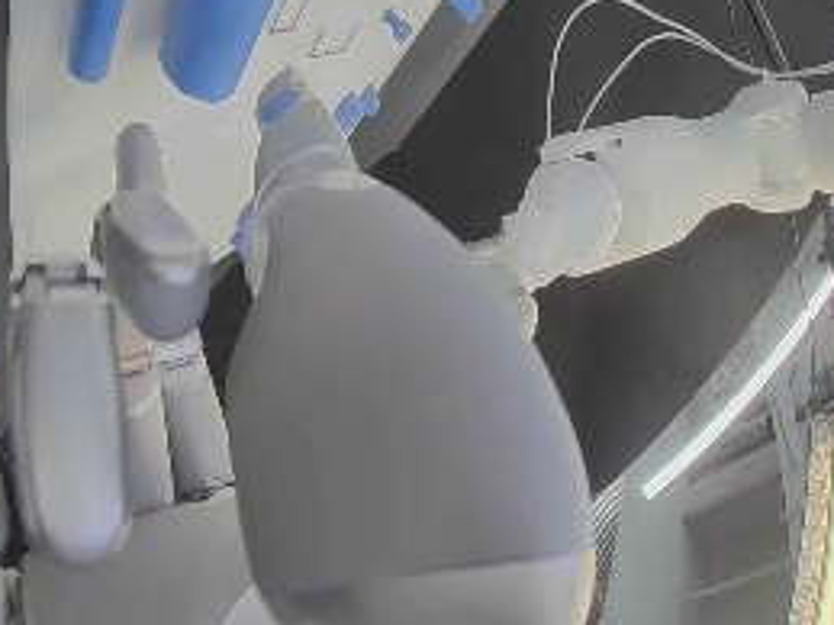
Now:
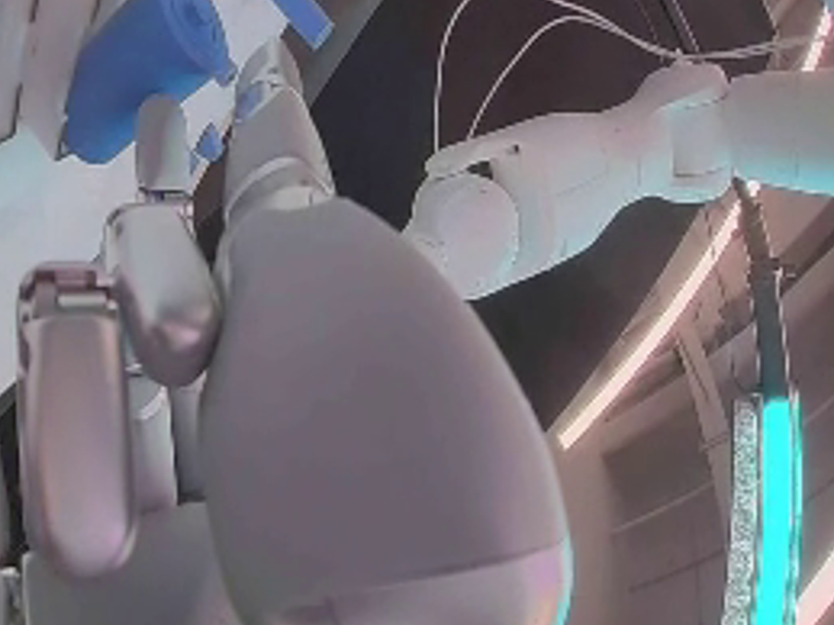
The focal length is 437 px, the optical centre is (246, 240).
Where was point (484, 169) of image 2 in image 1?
[591, 157]
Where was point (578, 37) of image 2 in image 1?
[677, 52]
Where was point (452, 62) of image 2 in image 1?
[563, 66]
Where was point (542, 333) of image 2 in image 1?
[635, 357]
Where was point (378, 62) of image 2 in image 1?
[495, 68]
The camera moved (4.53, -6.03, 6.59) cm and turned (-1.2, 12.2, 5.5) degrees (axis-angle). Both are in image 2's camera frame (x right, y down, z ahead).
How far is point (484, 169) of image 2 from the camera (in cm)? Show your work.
Match in image 1: (591, 157)
Lens distortion: too large to triangulate
Estimated depth ≈ 34.4 cm
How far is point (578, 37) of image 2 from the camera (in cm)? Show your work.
Match in image 1: (677, 52)
Lens distortion: too large to triangulate
Estimated depth ≈ 57.0 cm
